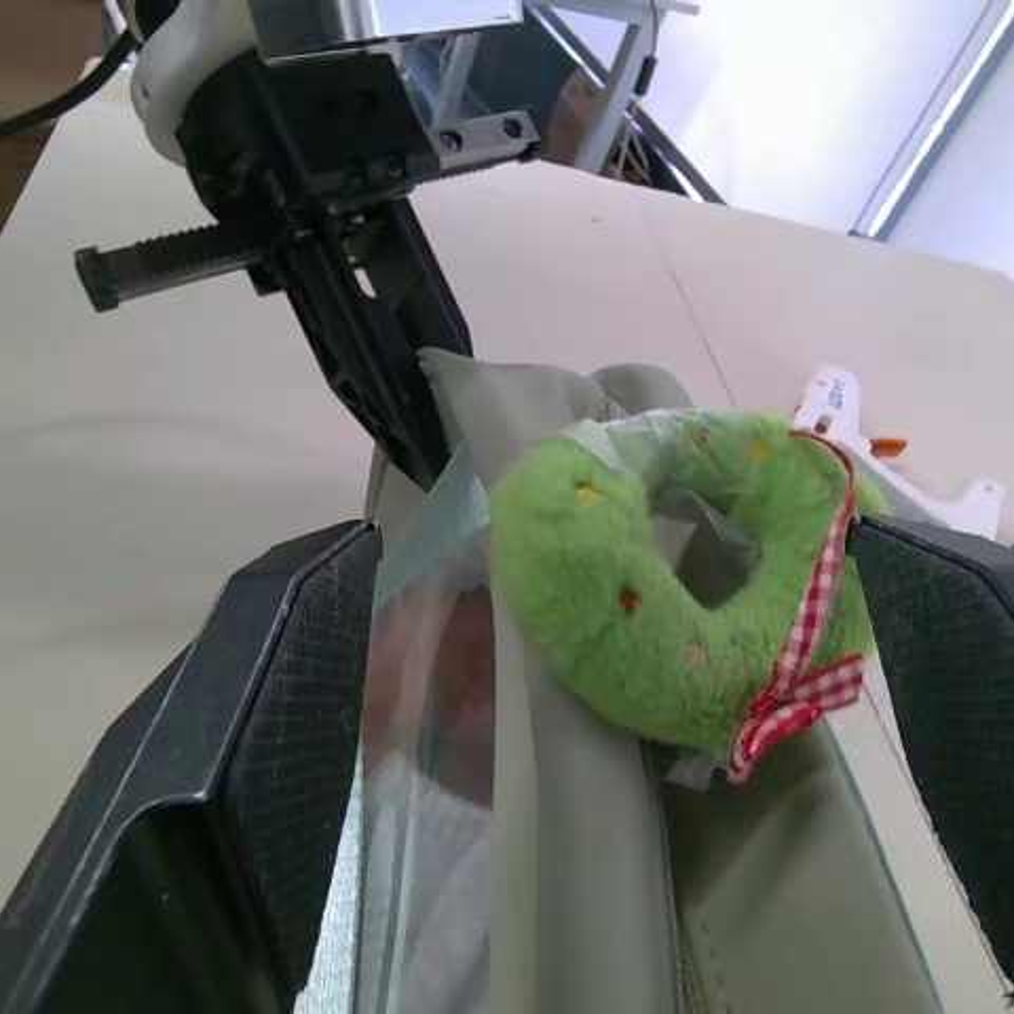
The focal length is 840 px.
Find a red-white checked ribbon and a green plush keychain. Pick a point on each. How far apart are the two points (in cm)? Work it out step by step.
Red-white checked ribbon: at (801, 691), depth: about 12.0 cm
Green plush keychain: at (731, 677), depth: about 12.1 cm
Offset in the image plane: about 1.0 cm
Depth offset = 12.1 - 12.0 = 0.1 cm
Distance = sqrt(offset in the image plane^2 + depth offset^2) = sqrt(1.0^2 + 0.1^2) = 1.0 cm
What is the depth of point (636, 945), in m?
0.112
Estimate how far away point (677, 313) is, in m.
0.564
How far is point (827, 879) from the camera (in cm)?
12.1
